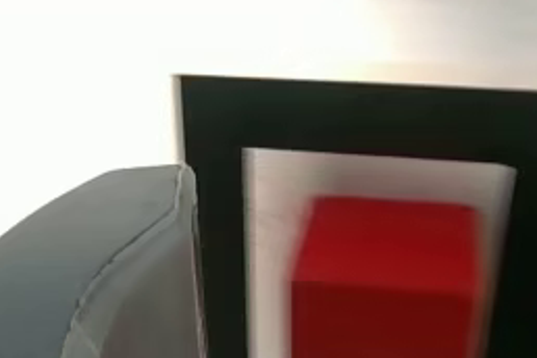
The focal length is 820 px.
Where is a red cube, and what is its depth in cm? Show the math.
Location: (388, 279)
Edges: (292, 313), (475, 323)
Size in pixels = sqrt((475 - 292)^2 + (323 - 313)^2) = 183 px
True size ≈ 3.7 cm
Distance from the camera = focal length * true size / size in pixels = 820 * 3.7 / 183 = 16.6 cm
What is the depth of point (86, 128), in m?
0.212
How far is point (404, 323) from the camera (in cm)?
16.9
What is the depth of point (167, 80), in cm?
19.8
